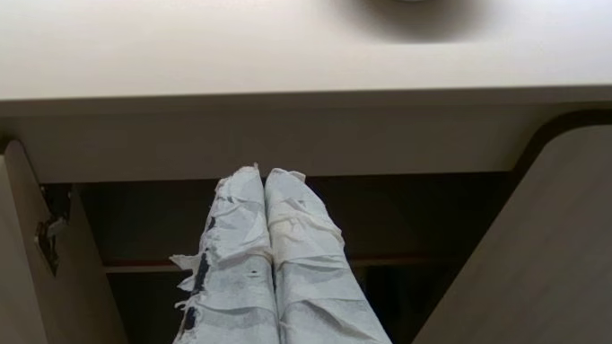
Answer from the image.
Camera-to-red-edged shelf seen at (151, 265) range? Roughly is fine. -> roughly 30 inches
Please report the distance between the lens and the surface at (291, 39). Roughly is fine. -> roughly 17 inches
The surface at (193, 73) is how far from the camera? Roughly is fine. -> roughly 16 inches
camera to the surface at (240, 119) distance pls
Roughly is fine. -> roughly 16 inches
